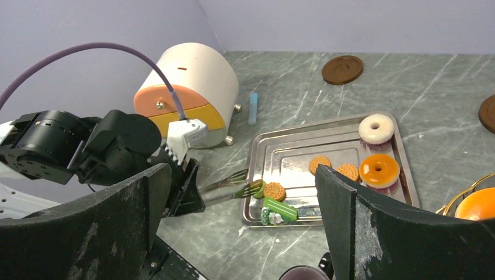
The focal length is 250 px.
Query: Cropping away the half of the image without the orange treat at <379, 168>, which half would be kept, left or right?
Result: Right
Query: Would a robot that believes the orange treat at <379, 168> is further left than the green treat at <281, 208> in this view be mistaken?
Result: Yes
